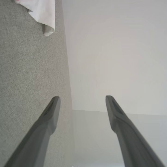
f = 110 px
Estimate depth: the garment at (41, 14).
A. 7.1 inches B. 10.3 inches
A.

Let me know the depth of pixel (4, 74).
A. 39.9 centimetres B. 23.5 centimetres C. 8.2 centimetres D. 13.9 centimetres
D.

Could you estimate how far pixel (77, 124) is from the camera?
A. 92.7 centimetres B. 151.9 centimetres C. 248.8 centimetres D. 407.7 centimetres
A.

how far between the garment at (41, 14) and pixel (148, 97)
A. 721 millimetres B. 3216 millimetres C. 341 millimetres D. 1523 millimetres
A.

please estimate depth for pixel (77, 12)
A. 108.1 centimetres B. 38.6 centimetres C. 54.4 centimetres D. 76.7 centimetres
C.

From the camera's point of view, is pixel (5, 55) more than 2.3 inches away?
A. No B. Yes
B.

